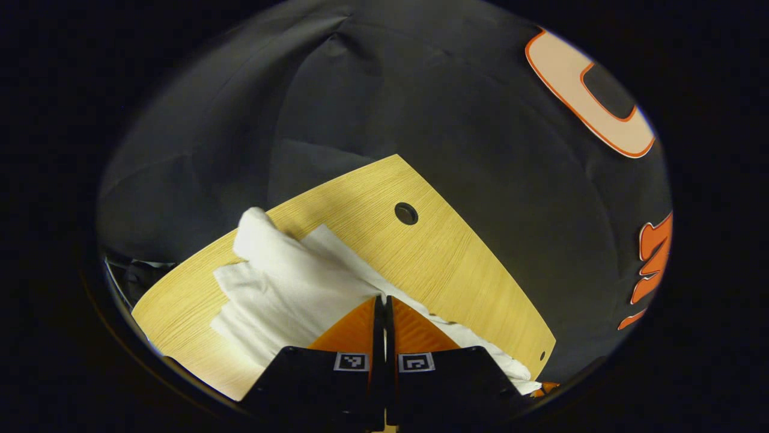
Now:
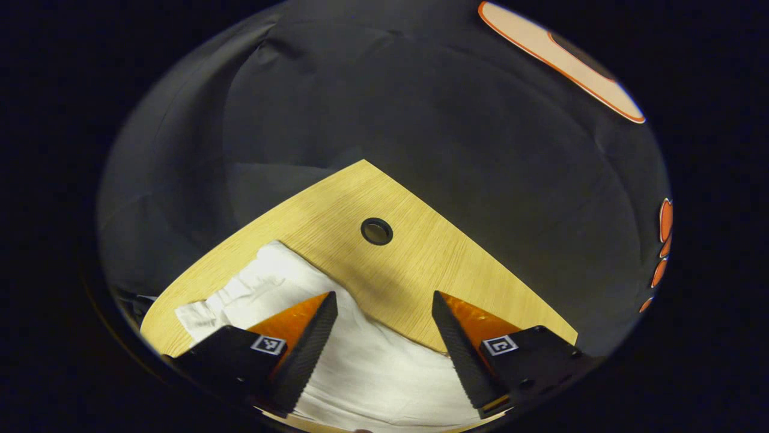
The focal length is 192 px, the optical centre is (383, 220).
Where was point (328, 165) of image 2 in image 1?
[367, 154]
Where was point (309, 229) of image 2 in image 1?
[351, 206]
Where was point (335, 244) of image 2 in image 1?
[372, 220]
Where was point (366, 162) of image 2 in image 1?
[398, 157]
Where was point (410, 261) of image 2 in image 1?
[429, 242]
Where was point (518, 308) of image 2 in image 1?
[506, 300]
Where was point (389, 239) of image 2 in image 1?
[415, 221]
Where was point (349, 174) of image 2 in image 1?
[386, 164]
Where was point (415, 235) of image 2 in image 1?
[434, 221]
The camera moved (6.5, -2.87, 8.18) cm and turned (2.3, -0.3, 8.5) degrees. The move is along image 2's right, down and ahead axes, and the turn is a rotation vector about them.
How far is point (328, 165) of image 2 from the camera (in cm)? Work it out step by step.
Match in image 1: (367, 154)
Lens distortion: too large to triangulate
Depth by eye: about 51.4 cm
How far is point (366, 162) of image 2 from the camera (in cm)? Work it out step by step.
Match in image 1: (398, 157)
Lens distortion: too large to triangulate
Depth by eye: about 47.3 cm
